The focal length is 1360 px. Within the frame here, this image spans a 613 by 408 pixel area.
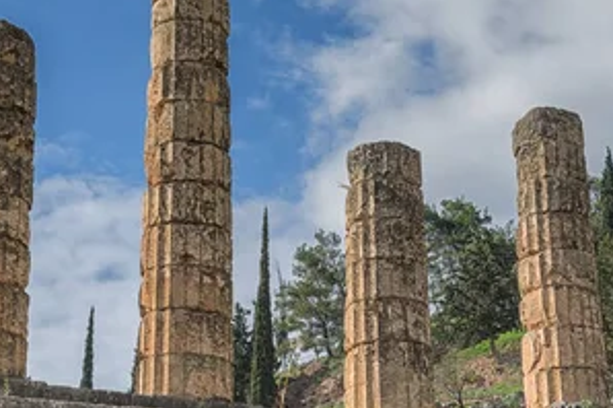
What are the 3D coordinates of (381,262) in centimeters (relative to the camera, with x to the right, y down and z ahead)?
(107, 84, 1953)

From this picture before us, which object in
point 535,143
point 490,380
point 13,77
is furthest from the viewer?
point 490,380

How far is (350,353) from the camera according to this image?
19.3 meters

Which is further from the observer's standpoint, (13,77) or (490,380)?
(490,380)

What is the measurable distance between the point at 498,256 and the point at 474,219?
4.38 meters

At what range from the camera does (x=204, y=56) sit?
19140 millimetres

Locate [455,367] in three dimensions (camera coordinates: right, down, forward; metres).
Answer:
(5.03, 5.52, 46.30)

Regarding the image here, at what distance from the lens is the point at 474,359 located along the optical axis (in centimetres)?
4800

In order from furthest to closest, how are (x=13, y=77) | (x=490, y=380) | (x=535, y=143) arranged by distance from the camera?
1. (x=490, y=380)
2. (x=535, y=143)
3. (x=13, y=77)

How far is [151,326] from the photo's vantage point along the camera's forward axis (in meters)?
17.8

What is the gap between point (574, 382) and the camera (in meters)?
20.1

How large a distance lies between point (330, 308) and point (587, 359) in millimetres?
39547

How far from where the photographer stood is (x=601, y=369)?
2049 cm

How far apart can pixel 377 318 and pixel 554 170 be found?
4099 millimetres

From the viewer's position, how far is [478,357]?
48.1 metres

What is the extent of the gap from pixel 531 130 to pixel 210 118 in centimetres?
554

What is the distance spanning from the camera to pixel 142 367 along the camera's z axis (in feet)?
58.6

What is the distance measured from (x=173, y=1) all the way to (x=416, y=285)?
5.34 meters

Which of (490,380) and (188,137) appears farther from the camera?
(490,380)

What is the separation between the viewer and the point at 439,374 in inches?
1832

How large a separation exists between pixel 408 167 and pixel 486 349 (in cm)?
2971

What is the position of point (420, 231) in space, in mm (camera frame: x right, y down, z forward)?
(1673, 405, 20027)
